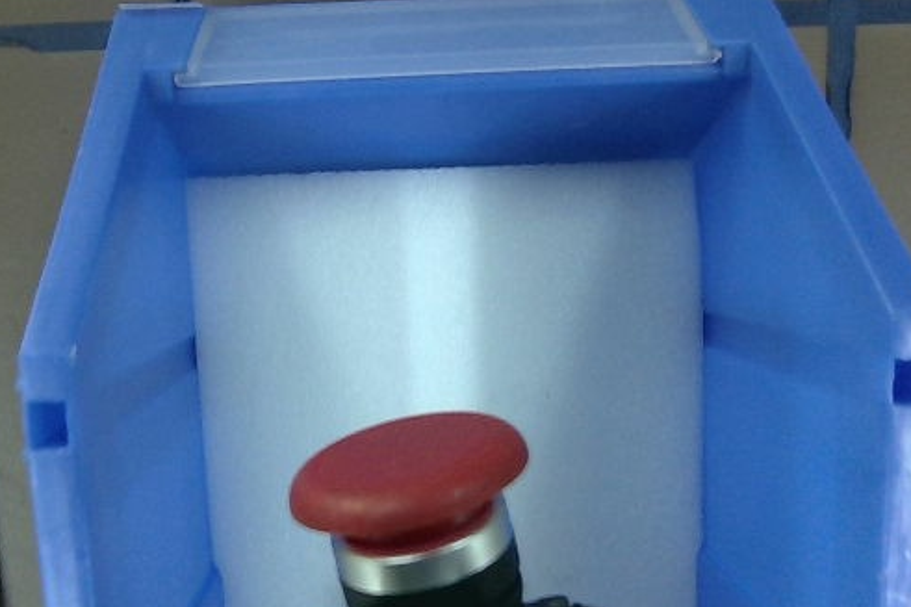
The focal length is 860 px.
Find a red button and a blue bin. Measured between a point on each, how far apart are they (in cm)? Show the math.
Red button: pixel (405, 485), depth ~ 13.8 cm
Blue bin: pixel (822, 316), depth ~ 22.3 cm
Gap in the image plane ~ 11.3 cm
Depth gap = 22.3 - 13.8 = 8.5 cm
Distance = sqrt(gap in the image plane**2 + depth gap**2) = sqrt(11.3**2 + 8.5**2) = 14.1 cm
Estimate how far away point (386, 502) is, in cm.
13.7
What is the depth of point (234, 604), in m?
0.316
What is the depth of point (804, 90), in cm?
24.0
